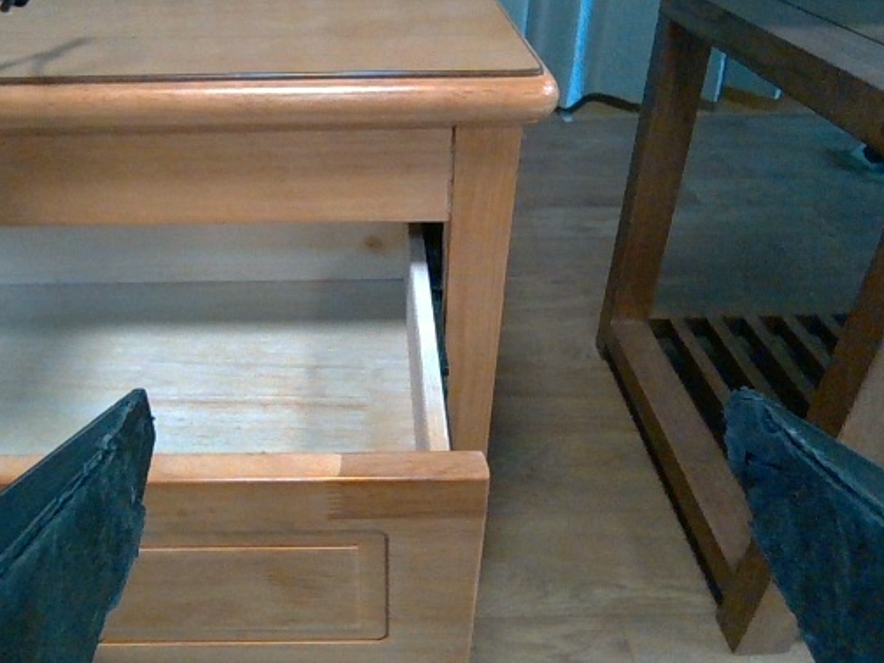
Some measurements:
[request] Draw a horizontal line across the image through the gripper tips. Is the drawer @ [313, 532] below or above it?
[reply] below
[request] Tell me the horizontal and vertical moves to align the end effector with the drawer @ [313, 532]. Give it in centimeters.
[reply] left by 3.1 / down by 16.3
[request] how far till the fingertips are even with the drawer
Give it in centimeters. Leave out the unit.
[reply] 10.6
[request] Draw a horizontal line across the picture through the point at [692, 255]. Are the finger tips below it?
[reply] yes
